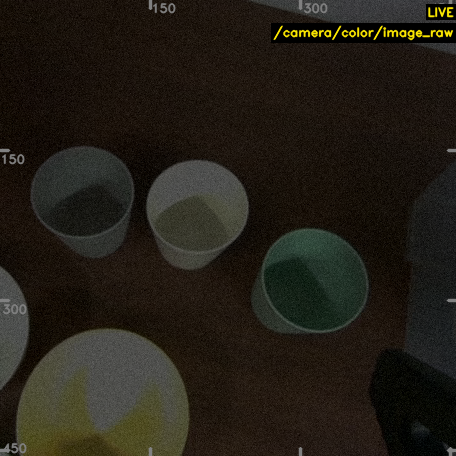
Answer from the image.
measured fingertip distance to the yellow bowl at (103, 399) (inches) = 11
